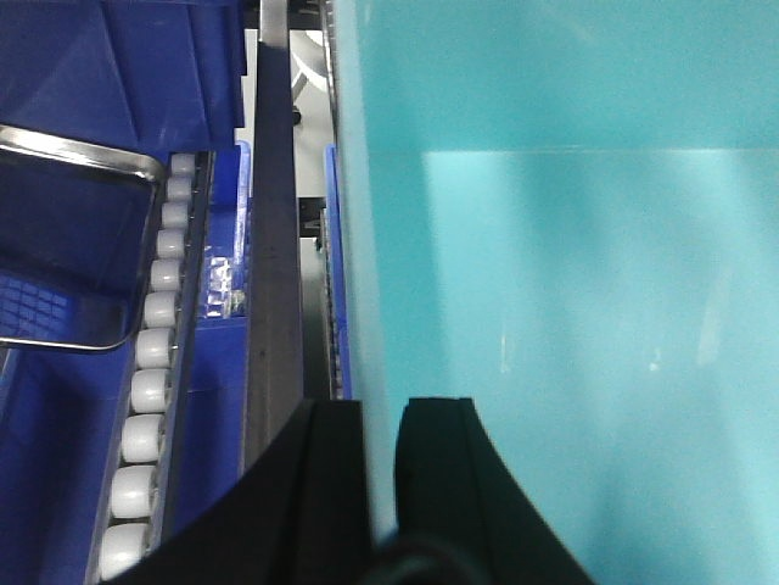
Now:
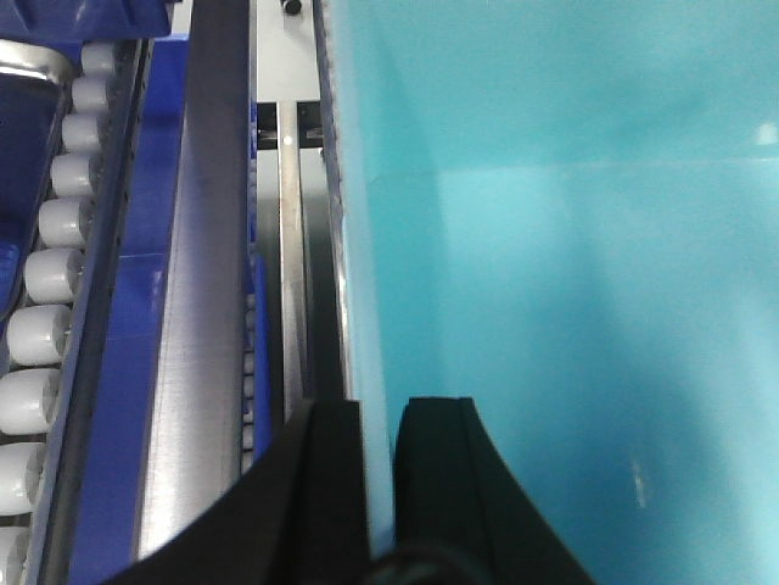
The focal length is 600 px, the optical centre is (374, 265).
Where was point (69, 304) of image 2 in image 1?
[171, 331]
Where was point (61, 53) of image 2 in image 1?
[156, 159]
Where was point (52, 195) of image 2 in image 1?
[157, 257]
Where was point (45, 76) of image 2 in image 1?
[144, 175]
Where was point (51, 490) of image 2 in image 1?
[169, 447]
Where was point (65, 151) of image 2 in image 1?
[163, 227]
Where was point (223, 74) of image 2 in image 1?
[279, 179]
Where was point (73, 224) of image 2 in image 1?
[174, 277]
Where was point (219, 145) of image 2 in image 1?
[280, 226]
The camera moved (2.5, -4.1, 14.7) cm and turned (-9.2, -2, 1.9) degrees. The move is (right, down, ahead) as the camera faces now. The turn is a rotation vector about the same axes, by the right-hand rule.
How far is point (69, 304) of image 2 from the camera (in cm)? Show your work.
Match in image 1: (171, 331)
Lens distortion: small
With the camera's turn undone = (171, 331) rotated by (9.2, 2, -1.9) degrees = (196, 240)
Shift in x = 196 - 69 = 127 px
Pixels from centre = 196 - 374 = -178 px
Depth = (focal length × move right - pixels from centre × move ahead) / shift = (600 × 2.5 - (-178) × 14.7) / 127 = (1500 - (-2616.6)) / 127 = 4116.6 / 127 = 32.4 cm
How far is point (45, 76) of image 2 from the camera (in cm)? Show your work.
Match in image 1: (144, 175)
Lens distortion: small
With the camera's turn undone = (144, 175) rotated by (9.2, 2, -1.9) degrees = (155, 83)
Shift in x = 155 - 45 = 110 px
Pixels from centre = 155 - 374 = -219 px
Depth = (focal length × move right - pixels from centre × move ahead) / shift = (600 × 2.5 - (-219) × 14.7) / 110 = (1500 - (-3219.3)) / 110 = 4719.3 / 110 = 42.9 cm
